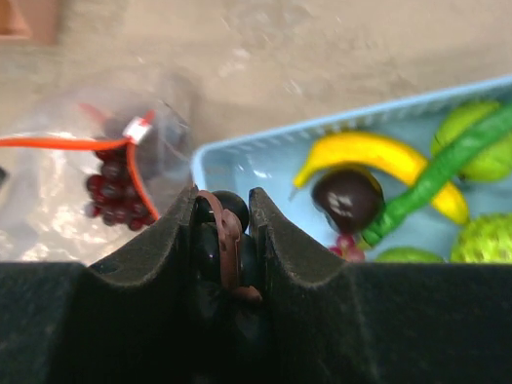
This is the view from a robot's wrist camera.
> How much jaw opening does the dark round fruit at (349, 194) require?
53 mm
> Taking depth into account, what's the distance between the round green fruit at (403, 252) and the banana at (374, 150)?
95 mm
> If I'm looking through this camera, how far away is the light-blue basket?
417 mm
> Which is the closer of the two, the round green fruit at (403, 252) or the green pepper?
the green pepper
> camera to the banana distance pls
352 mm
